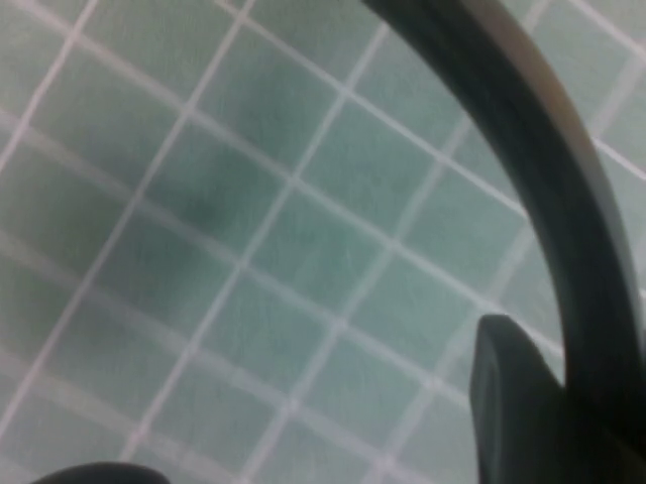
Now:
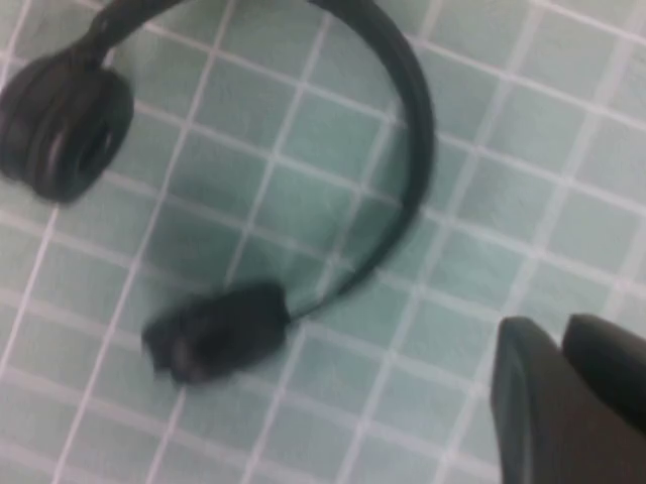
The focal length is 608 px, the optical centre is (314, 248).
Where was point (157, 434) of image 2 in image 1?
out of view
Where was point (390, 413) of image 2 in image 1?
out of view
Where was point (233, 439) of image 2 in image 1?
out of view
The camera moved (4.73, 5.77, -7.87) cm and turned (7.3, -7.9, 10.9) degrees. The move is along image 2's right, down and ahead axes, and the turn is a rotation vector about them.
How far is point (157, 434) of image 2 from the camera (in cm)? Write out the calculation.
In image 1: out of view, so can't triangulate
Estimated depth ≈ 33.5 cm
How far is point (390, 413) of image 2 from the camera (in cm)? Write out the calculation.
In image 1: out of view, so can't triangulate
Estimated depth ≈ 33.1 cm
